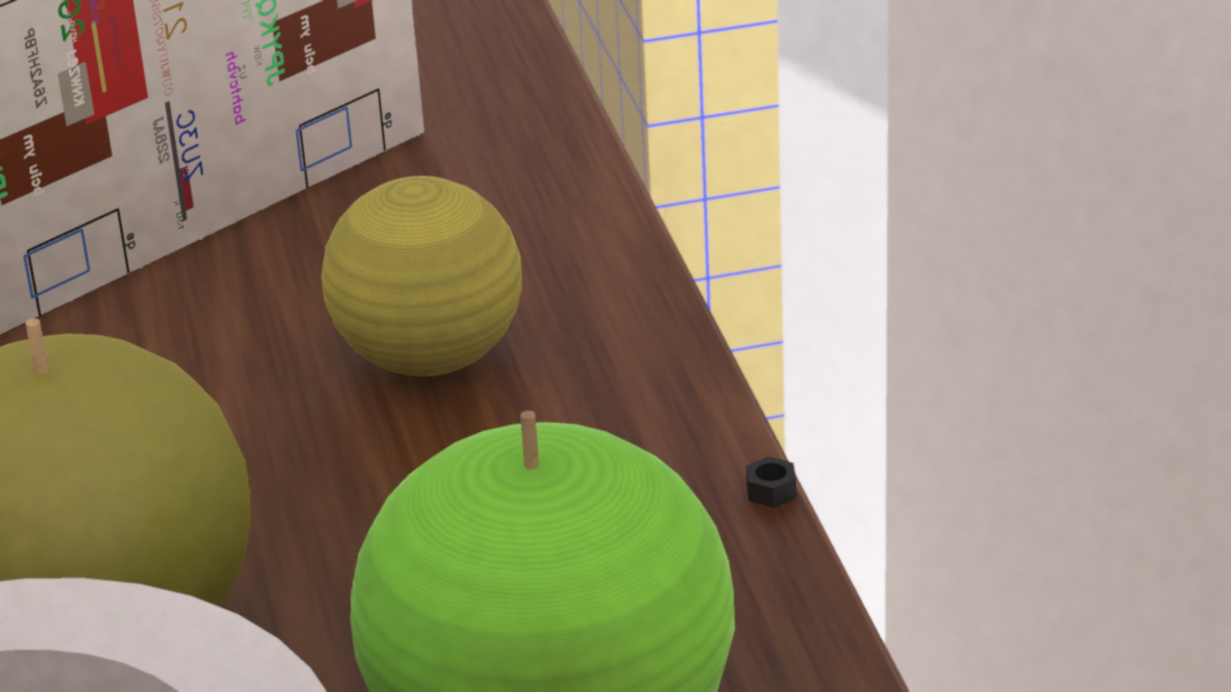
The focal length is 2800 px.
[request] How much distance separates the camera from the nut at pixel column 770, row 481? Reply in plain English.
[reply] The image puts the nut at pixel column 770, row 481 at a depth of 556 millimetres.
[request] Depth of the ball at pixel column 421, row 276 from the viewer? Reply in plain English.
[reply] The ball at pixel column 421, row 276 appears at a camera distance of 577 millimetres.
[request] Distance from the point at column 465, row 574 to the ball at pixel column 421, row 276? Reply in plain English.
[reply] The segment joining the ball at pixel column 421, row 276 and the point at column 465, row 574 has a length of 133 millimetres.
[request] Is the point at column 253, row 509 less than 700 millimetres out from the lens?
[reply] Yes.
[request] The point at column 99, row 210 or the point at column 706, row 538, farther from camera? Reply in plain English.
[reply] Ranking the point at column 99, row 210 and the point at column 706, row 538 by depth, the farther comes out as the point at column 99, row 210.
[request] camera to the point at column 16, row 488 distance pls
Reply in plain English.
[reply] The z-distance from the camera to the point at column 16, row 488 is 483 millimetres.
[request] From the camera's point of view, is the point at column 693, row 54 more than 3000 millimetres away?
[reply] No.
